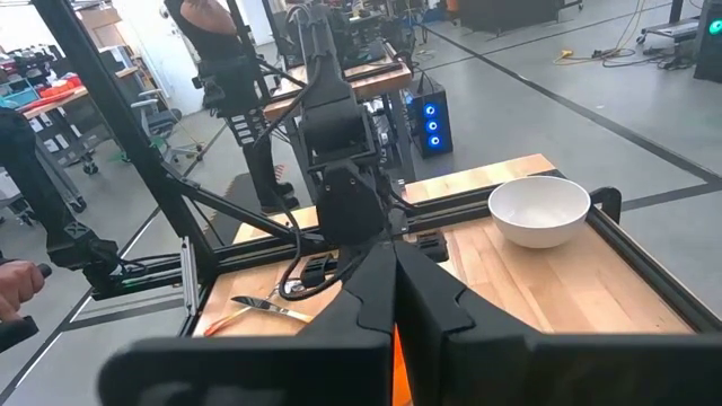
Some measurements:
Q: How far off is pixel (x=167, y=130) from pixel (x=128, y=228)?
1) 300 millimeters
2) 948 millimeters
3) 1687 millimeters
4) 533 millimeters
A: 3
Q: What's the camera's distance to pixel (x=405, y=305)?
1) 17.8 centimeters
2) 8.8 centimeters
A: 2
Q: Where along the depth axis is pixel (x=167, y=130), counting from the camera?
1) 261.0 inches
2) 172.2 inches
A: 2
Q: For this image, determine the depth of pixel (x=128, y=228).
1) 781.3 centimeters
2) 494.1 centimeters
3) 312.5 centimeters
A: 3
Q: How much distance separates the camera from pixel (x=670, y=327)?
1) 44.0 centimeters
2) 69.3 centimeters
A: 1
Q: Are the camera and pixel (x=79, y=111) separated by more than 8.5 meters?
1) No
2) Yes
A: 1
